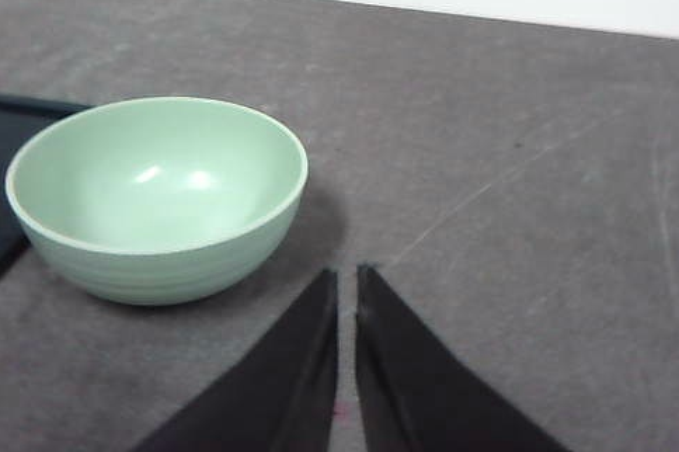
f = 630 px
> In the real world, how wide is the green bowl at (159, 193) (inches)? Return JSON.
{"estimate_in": 4.9}
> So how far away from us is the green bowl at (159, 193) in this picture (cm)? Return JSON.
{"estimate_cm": 36.7}
